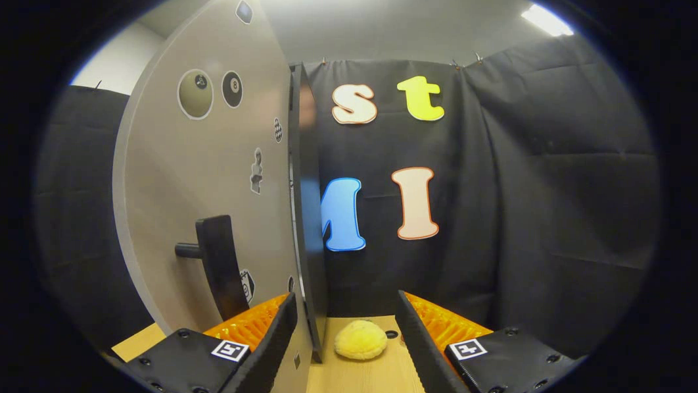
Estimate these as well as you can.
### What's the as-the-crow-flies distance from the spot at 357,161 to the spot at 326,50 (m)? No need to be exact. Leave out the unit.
0.80

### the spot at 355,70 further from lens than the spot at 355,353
Yes

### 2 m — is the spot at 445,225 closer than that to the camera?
Yes

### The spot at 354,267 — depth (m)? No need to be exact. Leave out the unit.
0.82

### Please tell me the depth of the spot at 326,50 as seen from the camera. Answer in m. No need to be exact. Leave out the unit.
0.93

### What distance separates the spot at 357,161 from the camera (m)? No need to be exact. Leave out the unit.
0.84

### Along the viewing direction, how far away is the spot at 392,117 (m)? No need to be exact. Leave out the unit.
0.84

